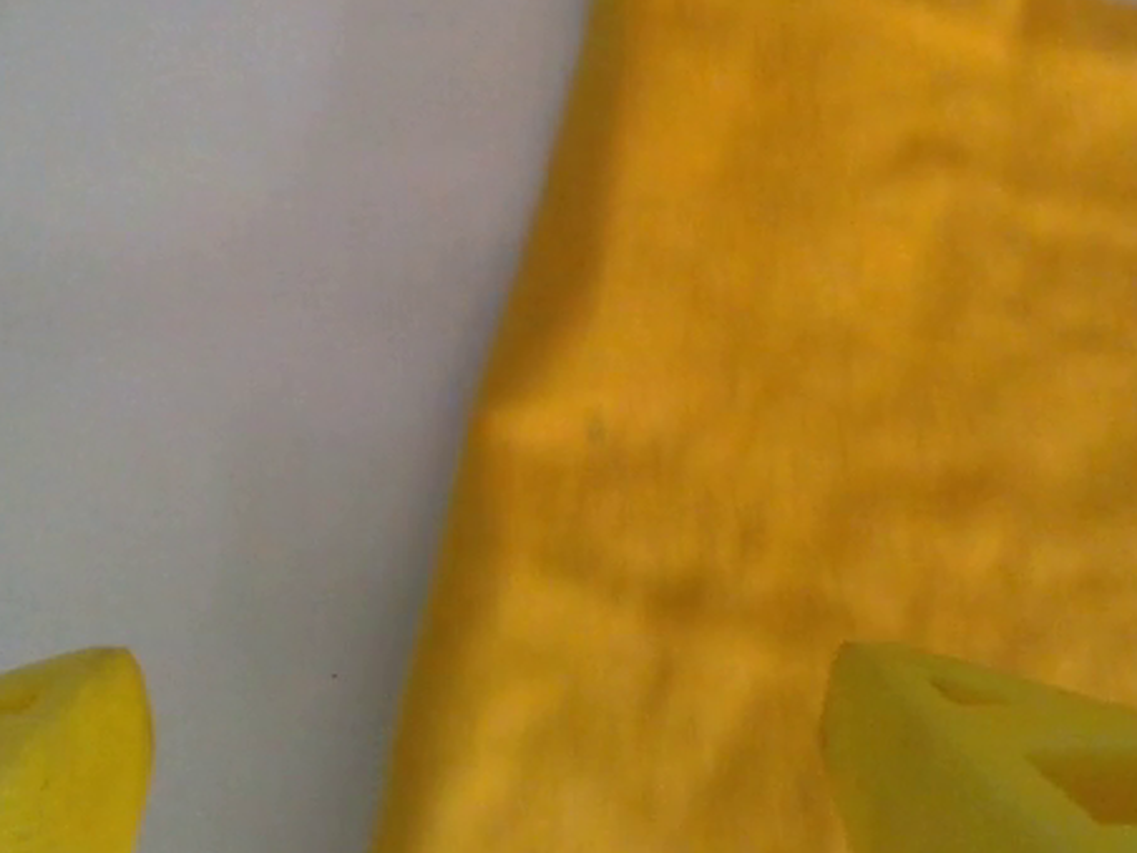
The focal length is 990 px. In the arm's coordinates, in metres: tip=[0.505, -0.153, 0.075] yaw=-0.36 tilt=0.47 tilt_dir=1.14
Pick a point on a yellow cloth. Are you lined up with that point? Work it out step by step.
Yellow cloth: at (884, 345)
Where the gripper would land: (474, 585)
Gap right in the image ≈ 0.058 m
Gap up in the image ≈ 0.033 m
Image right, in the arm's axes = (cos(yaw), sin(yaw)) = (cos(-0.36), sin(-0.36)) = (0.936, -0.352)
Image up, in the arm's axes = (-sin(yaw), cos(yaw)) = (0.352, 0.936)
Move = gap right × image right + gap up × image up = 0.058 × (0.936, -0.352) + 0.033 × (0.352, 0.936) = (0.066, 0.010) m
Target = tip + move = (0.505, -0.153) + (0.066, 0.010) = (0.571, -0.143) m
Distance to move = √(0.066² + 0.010²) = 0.067 m
Lined up (within 0.02 m)? 0.067 ≥ 0.02, so no
